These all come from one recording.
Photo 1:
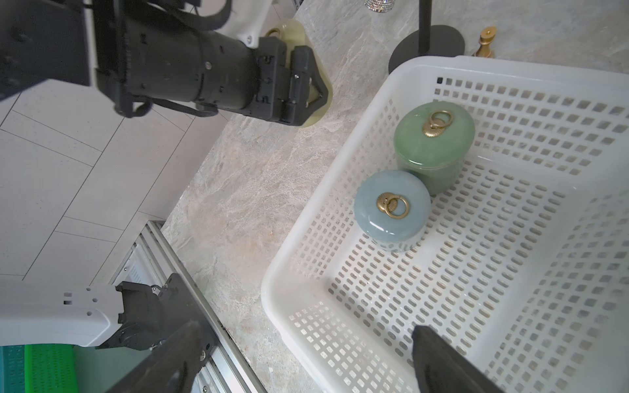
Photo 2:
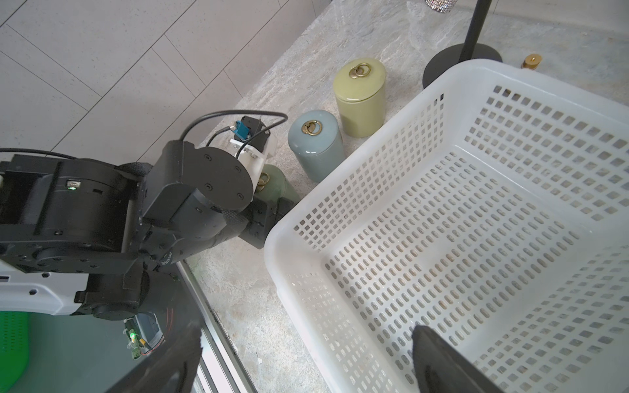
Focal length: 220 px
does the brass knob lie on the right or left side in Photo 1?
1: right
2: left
1: right
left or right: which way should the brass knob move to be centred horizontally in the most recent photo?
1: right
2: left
2: left
